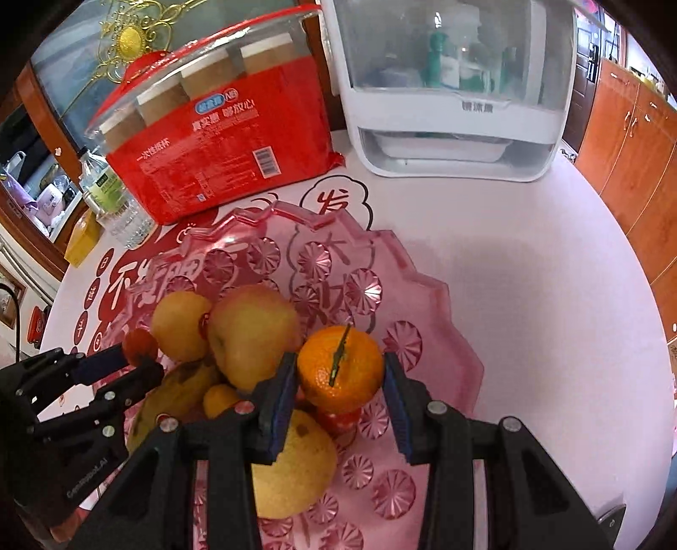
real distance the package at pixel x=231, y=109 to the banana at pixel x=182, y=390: 26 centimeters.
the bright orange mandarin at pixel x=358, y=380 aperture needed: 4 centimeters.
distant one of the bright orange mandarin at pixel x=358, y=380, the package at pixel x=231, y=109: The package.
